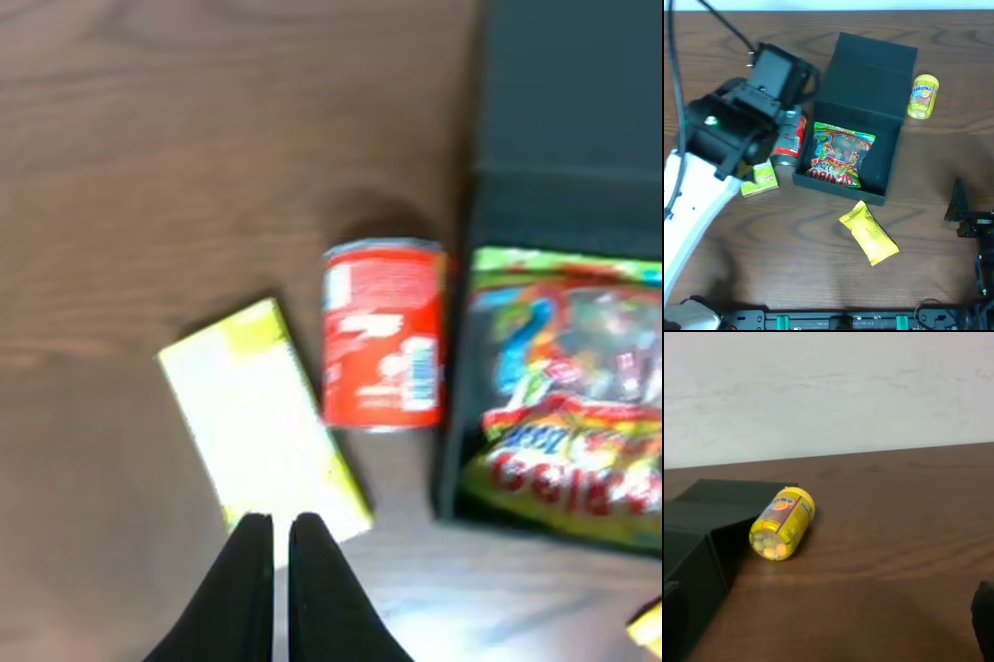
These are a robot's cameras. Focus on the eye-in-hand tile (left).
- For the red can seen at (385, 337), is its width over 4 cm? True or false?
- True.
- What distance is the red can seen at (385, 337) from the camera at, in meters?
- 0.312 m from the camera.
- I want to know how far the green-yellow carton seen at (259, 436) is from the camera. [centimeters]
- Roughly 35.4 cm from the viewpoint.
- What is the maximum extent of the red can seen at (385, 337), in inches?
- Estimated 4.0 in.
